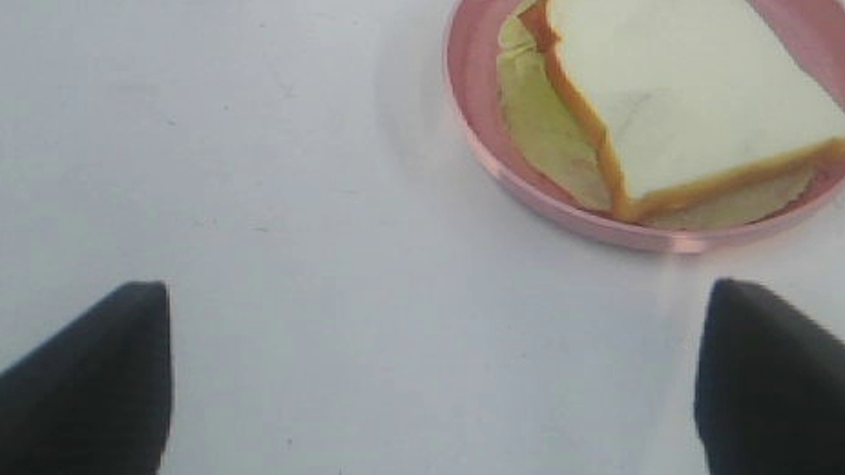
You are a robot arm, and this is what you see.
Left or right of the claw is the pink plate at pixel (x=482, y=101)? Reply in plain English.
Compared with the jaws, the pink plate at pixel (x=482, y=101) is off to the right.
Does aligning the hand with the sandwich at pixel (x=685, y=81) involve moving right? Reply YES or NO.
YES.
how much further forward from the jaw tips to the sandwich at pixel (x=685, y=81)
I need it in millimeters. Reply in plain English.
Depth-wise, along the approach, the sandwich at pixel (x=685, y=81) lies in front of the fingers by 279 mm.
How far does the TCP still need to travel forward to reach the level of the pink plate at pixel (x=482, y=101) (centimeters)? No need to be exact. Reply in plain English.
The remaining forward travel before the fingers are even with the pink plate at pixel (x=482, y=101) is 32 cm.
